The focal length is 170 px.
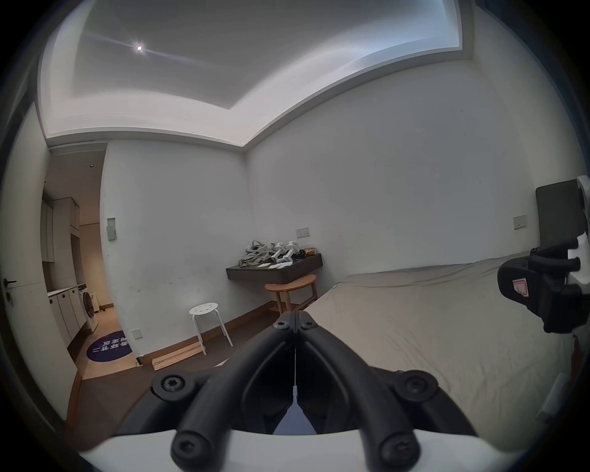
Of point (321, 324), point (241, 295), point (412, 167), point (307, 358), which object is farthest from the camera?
point (241, 295)

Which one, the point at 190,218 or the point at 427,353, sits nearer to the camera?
the point at 427,353

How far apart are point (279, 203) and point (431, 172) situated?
1.64m

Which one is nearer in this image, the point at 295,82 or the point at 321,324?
the point at 321,324

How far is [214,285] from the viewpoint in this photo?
1791mm

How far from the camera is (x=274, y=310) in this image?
221.8 centimetres

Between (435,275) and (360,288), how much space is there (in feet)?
1.93

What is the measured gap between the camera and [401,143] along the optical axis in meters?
1.17

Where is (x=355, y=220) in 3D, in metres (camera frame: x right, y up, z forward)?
(0.549, 0.152, 1.542)

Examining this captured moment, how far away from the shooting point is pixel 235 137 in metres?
2.18

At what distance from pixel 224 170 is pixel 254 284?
1.56 m

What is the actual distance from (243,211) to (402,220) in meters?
1.86

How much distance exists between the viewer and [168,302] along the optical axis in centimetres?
135.5

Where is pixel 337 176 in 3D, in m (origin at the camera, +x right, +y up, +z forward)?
(0.405, 0.577, 1.582)

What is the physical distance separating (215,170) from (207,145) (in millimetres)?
371

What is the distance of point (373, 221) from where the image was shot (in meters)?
1.44

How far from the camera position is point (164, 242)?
1436 millimetres

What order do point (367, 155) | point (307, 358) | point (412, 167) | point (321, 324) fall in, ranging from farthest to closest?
point (367, 155), point (412, 167), point (321, 324), point (307, 358)

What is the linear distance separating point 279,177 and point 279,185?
0.10 metres

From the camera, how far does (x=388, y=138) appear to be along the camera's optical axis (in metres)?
1.22

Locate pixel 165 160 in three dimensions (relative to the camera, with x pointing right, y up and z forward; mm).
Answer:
(-1459, 861, 1489)

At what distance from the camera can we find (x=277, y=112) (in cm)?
181.0

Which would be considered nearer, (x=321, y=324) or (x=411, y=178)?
(x=321, y=324)
